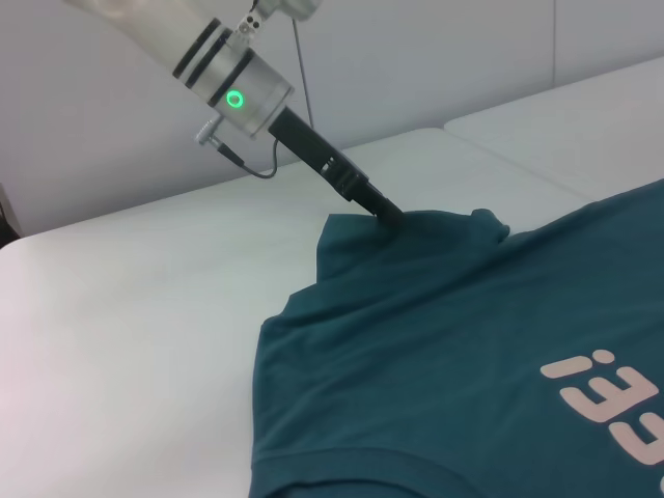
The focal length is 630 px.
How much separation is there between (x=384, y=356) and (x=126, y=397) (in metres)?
0.198

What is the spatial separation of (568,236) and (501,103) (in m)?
0.447

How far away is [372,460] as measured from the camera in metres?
0.384

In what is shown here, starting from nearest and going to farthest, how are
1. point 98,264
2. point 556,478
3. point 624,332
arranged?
point 556,478 → point 624,332 → point 98,264

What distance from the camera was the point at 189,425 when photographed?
0.441m

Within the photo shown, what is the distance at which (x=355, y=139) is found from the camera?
91.7 centimetres

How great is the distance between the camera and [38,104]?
0.760 m

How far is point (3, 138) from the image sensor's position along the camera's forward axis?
76.5cm

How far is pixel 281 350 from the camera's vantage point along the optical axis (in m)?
0.490

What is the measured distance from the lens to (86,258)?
0.702 meters

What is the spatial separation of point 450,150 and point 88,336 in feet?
1.624

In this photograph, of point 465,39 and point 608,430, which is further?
point 465,39

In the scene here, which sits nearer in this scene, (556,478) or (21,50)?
(556,478)

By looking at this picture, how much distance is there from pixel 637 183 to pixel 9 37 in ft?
2.316

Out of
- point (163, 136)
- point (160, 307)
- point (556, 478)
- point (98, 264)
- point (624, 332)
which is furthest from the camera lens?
point (163, 136)

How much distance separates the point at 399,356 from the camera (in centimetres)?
46.4

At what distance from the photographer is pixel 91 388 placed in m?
0.495

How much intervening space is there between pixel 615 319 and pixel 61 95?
25.91 inches

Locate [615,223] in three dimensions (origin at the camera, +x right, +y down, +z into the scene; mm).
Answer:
(256, -25, 586)

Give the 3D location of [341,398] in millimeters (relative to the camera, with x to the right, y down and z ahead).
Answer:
(2, 102, 434)

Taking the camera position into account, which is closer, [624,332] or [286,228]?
[624,332]

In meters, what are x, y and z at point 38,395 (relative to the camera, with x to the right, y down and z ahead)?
(-0.234, 0.114, 0.496)

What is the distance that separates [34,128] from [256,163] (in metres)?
0.279
